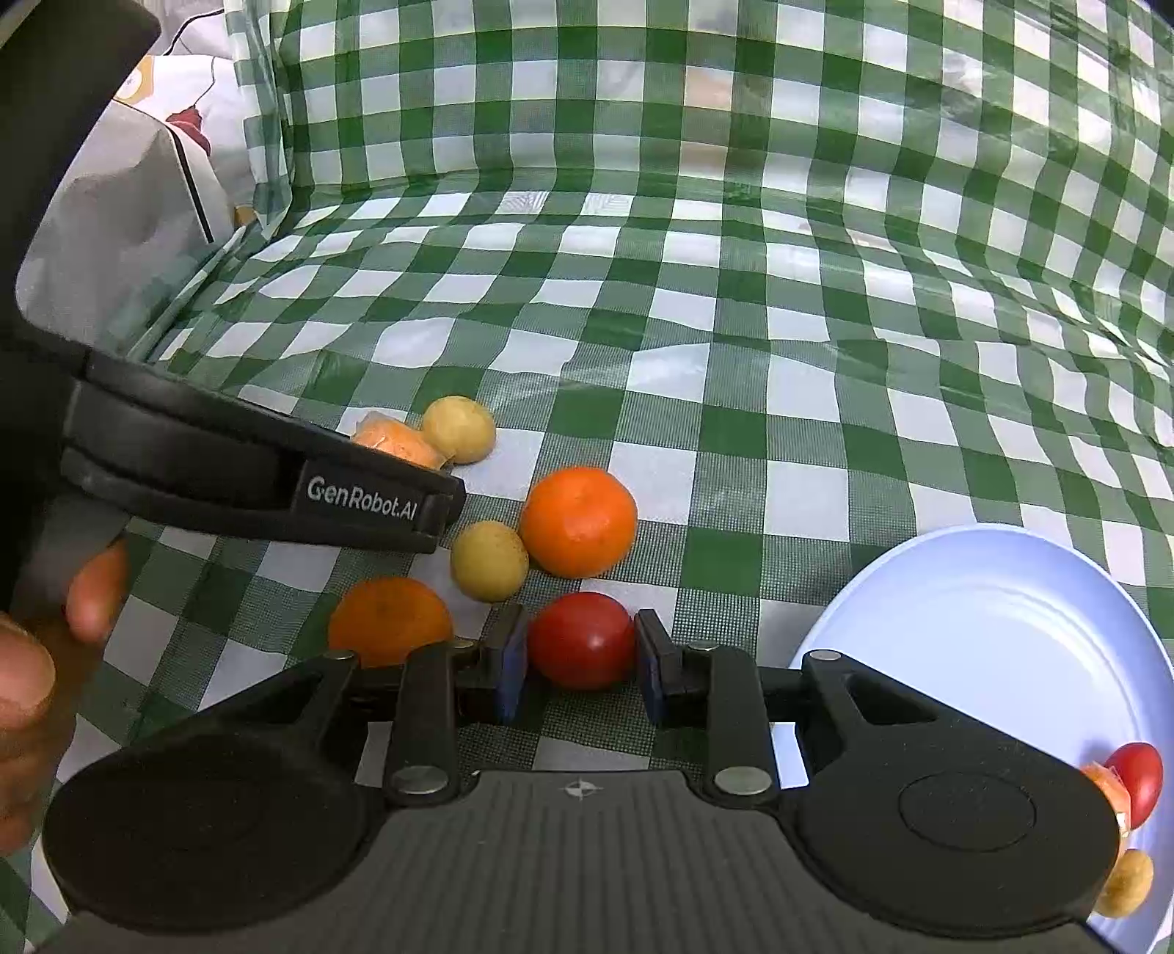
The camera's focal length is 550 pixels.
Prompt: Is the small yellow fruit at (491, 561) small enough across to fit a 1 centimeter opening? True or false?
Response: False.

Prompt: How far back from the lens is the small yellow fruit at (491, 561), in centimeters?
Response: About 17.0 centimeters.

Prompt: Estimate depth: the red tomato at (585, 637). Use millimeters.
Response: About 129 millimeters.

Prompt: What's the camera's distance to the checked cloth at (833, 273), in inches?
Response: About 11.0 inches.

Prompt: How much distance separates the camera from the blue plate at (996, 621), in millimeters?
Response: About 155 millimeters.

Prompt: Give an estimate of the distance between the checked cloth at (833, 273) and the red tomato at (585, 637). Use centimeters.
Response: About 26.5 centimeters.

